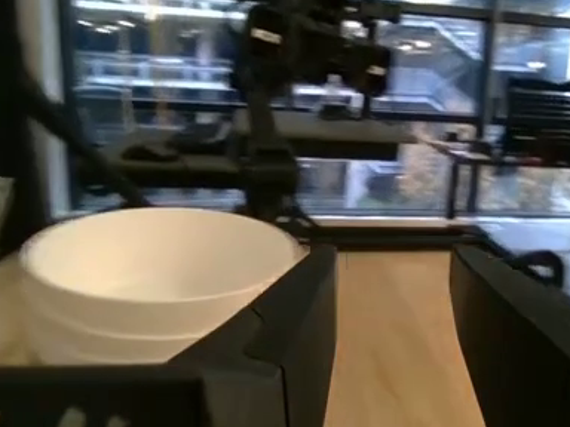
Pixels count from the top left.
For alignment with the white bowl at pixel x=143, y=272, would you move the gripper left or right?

It's left for the white bowl at pixel x=143, y=272.

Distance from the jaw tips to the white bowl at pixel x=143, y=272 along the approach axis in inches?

8.4 inches in the pointing direction.

